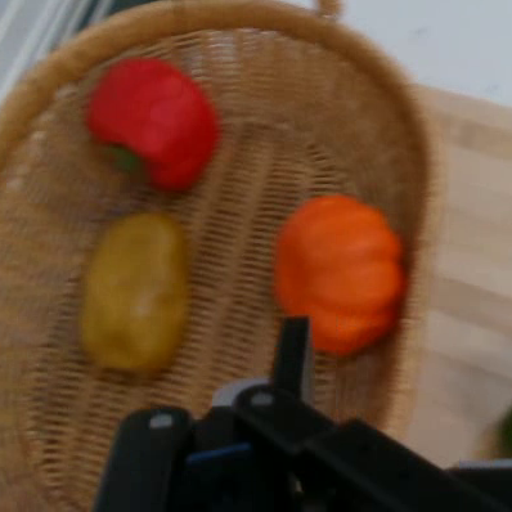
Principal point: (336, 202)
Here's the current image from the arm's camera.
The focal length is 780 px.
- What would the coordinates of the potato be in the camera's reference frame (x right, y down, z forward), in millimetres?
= [-105, 47, 403]
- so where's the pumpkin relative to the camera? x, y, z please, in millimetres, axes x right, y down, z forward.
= [1, 34, 383]
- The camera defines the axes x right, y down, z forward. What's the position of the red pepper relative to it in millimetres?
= [-105, -46, 450]
